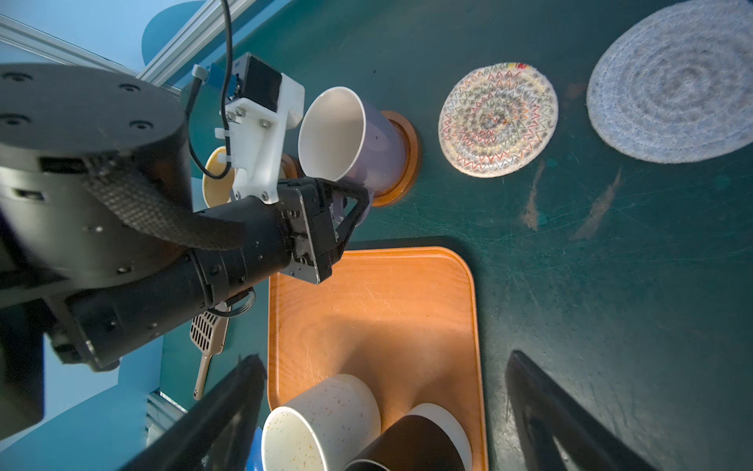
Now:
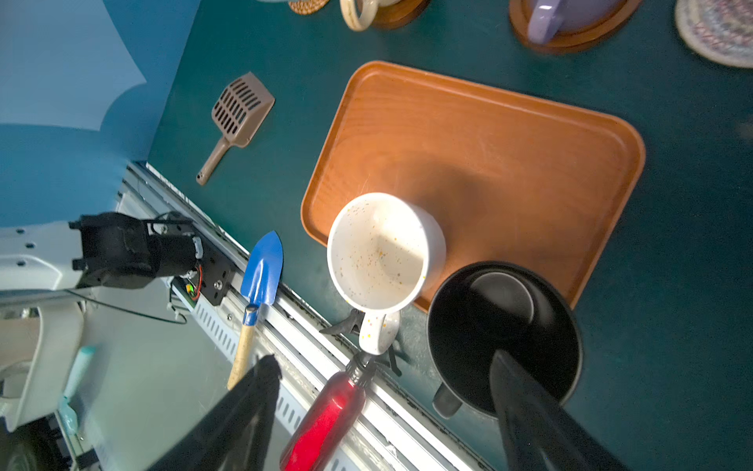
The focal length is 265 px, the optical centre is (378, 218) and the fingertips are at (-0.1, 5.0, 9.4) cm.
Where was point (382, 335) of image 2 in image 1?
out of view
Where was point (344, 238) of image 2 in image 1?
[279, 444]
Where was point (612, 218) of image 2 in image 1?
[474, 328]
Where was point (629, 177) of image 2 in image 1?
[470, 288]
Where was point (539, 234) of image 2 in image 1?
[438, 361]
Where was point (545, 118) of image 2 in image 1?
[401, 258]
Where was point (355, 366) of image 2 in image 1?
out of view
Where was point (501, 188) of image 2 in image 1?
[397, 327]
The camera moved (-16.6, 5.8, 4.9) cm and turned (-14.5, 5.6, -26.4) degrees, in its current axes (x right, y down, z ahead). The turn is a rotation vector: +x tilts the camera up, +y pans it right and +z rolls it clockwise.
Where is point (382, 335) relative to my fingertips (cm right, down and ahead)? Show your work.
Same point in image 1: out of view, so can't triangulate
Depth: about 22.1 cm
Right of the camera: about 0.4 cm
Down from the camera: about 9.1 cm
Offset = (right, down, depth) - fingertips = (0.4, 9.1, 22.1) - (-0.1, 5.0, 9.4) = (0.5, 4.1, 12.7) cm
If I closed now, would that point be between the fingertips? no
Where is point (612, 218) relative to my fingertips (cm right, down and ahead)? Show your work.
Same point in image 1: (474, 328)
Lens distortion: small
With the camera's turn undone = (474, 328) rotated by (14.5, -5.6, 26.4) degrees = (402, 278)
Shift in x = 402 - 612 = -210 px
Pixels from centre = 402 - 378 = 24 px
Depth = (focal length * move right - pixels from centre * move ahead) / shift = (265 * (-16.6) - 24 * 4.9) / (-210) = (-4399 - 117.6) / (-210) = -4516.6 / (-210) = 21.5 cm
Right of the camera: about 19.1 cm
Down from the camera: about 0.1 cm
Offset = (right, down, depth) - fingertips = (19.1, 0.1, 21.5) - (-0.1, 5.0, 9.4) = (19.2, -4.9, 12.1) cm
If I closed now, would that point be between the fingertips? no
